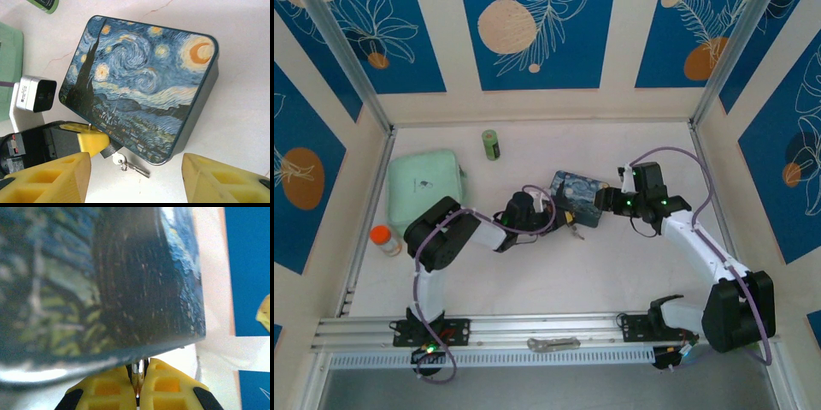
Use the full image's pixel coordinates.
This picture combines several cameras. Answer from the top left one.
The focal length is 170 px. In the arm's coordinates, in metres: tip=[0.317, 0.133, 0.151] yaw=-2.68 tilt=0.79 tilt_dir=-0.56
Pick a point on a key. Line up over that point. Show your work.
Key: at (118, 159)
Spot straight below the gripper: (168, 151)
Offset right in the image ≈ -0.089 m
Offset up in the image ≈ -0.021 m
Image right, in the arm's axes = (cos(yaw), sin(yaw)) = (cos(-2.68), sin(-2.68)) = (-0.895, -0.445)
Image up, in the arm's axes = (-sin(yaw), cos(yaw)) = (0.445, -0.895)
Move = offset right × image right + offset up × image up = -0.089 × (-0.895, -0.445) + (-0.021) × (0.445, -0.895) = (0.070, 0.058) m
Goal = tip + move = (0.317, 0.133) + (0.070, 0.058) = (0.387, 0.191) m
Length of the move = √(0.070² + 0.058²) = 0.091 m
Lined up before the move (within 0.02 m)? 0.091 ≥ 0.02, so no
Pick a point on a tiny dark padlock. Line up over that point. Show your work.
Tiny dark padlock: at (107, 149)
Spot straight below the gripper: (168, 151)
Offset right in the image ≈ -0.087 m
Offset up in the image ≈ -0.005 m
Image right, in the arm's axes = (cos(yaw), sin(yaw)) = (cos(-2.68), sin(-2.68)) = (-0.895, -0.445)
Image up, in the arm's axes = (-sin(yaw), cos(yaw)) = (0.445, -0.895)
Move = offset right × image right + offset up × image up = -0.087 × (-0.895, -0.445) + (-0.005) × (0.445, -0.895) = (0.076, 0.043) m
Goal = tip + move = (0.317, 0.133) + (0.076, 0.043) = (0.393, 0.176) m
Length of the move = √(0.076² + 0.043²) = 0.087 m
Lined up before the move (within 0.02 m)? 0.087 ≥ 0.02, so no
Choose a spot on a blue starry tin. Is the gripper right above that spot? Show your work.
Blue starry tin: at (143, 84)
Spot straight below the gripper: (168, 151)
Offset right in the image ≈ -0.024 m
Offset up in the image ≈ 0.064 m
Image right, in the arm's axes = (cos(yaw), sin(yaw)) = (cos(-2.68), sin(-2.68)) = (-0.895, -0.445)
Image up, in the arm's axes = (-sin(yaw), cos(yaw)) = (0.445, -0.895)
Move = offset right × image right + offset up × image up = -0.024 × (-0.895, -0.445) + 0.064 × (0.445, -0.895) = (0.050, -0.047) m
Goal = tip + move = (0.317, 0.133) + (0.050, -0.047) = (0.367, 0.086) m
Length of the move = √(0.050² + (-0.047)²) = 0.069 m
Lined up (within 0.02 m)? 0.069 ≥ 0.02, so no
